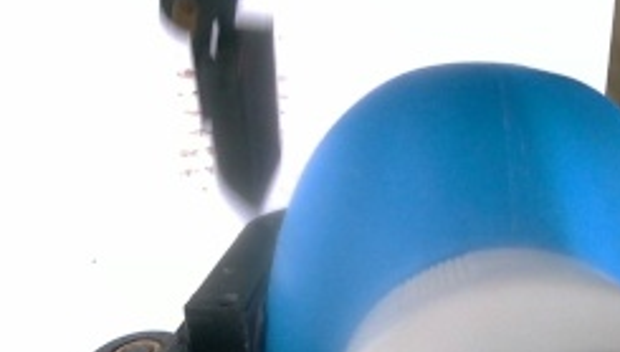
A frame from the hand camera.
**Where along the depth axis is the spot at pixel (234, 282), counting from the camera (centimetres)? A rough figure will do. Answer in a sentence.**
The camera is separated from the spot at pixel (234, 282) by 8 cm.

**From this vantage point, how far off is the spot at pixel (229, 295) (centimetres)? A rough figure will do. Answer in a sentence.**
The distance from the camera to the spot at pixel (229, 295) is 8 cm.

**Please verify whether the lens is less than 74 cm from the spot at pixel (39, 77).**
Yep

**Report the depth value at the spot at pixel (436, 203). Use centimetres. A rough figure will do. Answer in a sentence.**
The spot at pixel (436, 203) is at a depth of 7 cm.

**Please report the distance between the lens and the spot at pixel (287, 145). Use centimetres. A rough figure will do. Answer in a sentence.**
The estimated depth of the spot at pixel (287, 145) from the camera is 33 cm.

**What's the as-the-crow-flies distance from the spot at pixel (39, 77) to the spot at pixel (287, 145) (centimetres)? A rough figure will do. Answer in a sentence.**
The straight-line distance between the spot at pixel (39, 77) and the spot at pixel (287, 145) is 15 cm.

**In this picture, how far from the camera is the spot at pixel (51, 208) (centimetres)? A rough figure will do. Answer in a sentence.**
Measured from the camera, the spot at pixel (51, 208) is 35 cm away.

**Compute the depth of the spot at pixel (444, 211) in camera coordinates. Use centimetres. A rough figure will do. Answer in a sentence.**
The camera sees the spot at pixel (444, 211) at a depth of 6 cm.

